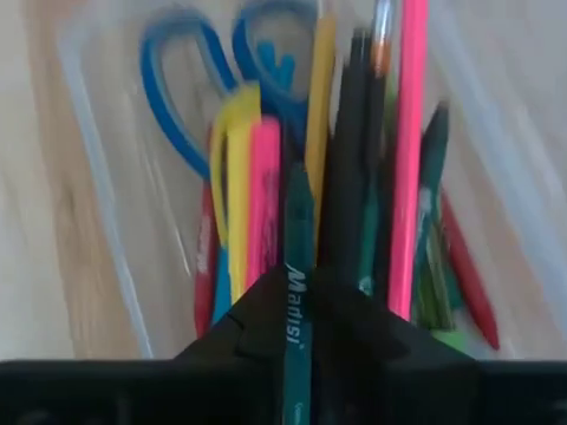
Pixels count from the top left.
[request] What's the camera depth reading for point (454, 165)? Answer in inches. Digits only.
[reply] 6.4
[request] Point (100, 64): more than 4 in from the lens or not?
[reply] yes
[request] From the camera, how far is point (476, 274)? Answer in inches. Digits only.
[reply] 5.9
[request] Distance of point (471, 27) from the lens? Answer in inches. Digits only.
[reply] 6.8
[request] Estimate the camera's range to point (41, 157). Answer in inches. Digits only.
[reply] 7.0
